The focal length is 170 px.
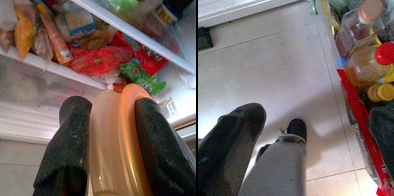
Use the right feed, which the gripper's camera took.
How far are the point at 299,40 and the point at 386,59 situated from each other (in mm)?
432

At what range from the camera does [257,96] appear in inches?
25.62

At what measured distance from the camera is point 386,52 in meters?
0.250

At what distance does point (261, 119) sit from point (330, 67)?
0.564 meters

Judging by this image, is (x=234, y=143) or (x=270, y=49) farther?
(x=270, y=49)

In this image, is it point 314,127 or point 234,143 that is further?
point 314,127

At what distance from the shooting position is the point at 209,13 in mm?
581

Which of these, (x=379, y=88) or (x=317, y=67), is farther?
(x=317, y=67)

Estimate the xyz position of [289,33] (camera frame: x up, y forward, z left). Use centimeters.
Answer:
(25.0, 63.7, 2.6)

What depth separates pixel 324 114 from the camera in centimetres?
63.0

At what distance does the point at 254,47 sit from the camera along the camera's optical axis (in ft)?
2.131

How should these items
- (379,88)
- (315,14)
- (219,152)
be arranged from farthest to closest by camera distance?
(315,14), (379,88), (219,152)

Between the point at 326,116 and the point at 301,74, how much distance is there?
0.189m

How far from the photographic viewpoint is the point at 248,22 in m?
0.648

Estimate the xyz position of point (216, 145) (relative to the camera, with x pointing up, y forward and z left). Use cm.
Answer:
(-1.7, 6.2, 2.9)

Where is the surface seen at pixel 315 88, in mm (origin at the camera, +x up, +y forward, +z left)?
(37, 631, -77)

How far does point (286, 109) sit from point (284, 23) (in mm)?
334

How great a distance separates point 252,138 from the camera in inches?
3.38

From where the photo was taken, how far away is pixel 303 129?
60.7 cm

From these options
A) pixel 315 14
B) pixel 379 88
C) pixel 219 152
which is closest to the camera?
pixel 219 152

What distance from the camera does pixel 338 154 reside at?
24.81 inches

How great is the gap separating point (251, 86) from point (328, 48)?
335 millimetres
